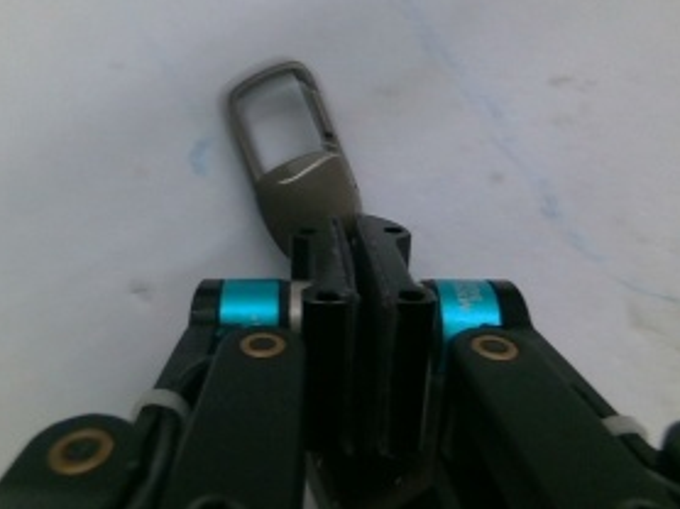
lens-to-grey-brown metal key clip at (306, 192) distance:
9.4 cm
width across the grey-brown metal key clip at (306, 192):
2.0 cm
